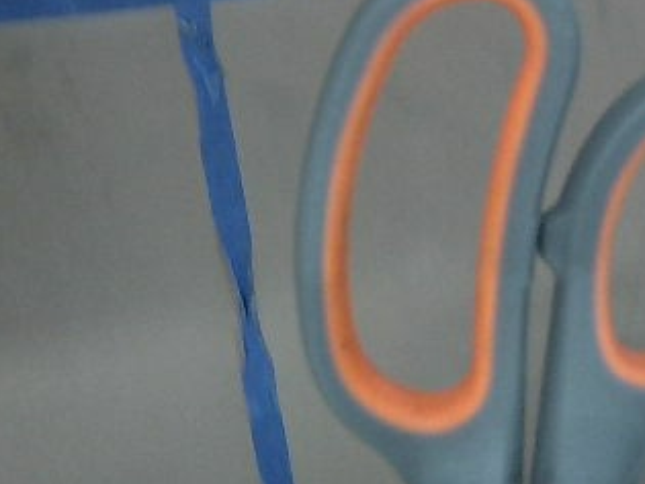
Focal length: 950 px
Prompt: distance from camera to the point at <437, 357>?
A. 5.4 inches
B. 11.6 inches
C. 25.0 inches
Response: B

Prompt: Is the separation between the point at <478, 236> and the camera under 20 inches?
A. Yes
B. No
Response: A

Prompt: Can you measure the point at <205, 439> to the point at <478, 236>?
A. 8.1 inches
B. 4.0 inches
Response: B

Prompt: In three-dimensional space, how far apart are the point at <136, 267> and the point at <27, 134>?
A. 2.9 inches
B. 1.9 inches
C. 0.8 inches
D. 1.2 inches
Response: B

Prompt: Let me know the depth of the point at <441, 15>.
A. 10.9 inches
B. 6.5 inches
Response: A

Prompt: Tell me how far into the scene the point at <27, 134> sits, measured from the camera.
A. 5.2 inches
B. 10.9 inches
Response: B

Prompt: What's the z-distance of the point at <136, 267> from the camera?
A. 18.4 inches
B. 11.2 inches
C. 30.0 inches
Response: B

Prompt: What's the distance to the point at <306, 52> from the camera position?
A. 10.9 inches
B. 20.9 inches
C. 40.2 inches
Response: A

